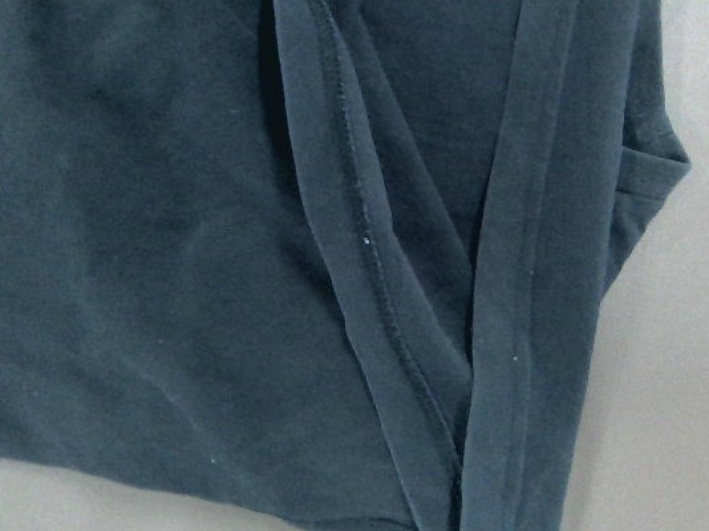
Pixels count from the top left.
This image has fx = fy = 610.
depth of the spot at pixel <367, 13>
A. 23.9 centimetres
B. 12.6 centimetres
A.

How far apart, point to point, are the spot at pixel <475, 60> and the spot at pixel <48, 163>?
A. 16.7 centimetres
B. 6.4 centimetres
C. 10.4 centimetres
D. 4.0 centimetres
A.

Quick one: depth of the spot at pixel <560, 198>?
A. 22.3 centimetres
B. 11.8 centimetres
A.

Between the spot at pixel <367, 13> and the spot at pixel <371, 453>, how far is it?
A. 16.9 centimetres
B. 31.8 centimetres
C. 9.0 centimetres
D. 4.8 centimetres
A.

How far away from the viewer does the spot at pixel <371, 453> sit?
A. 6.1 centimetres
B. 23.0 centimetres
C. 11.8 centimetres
B.

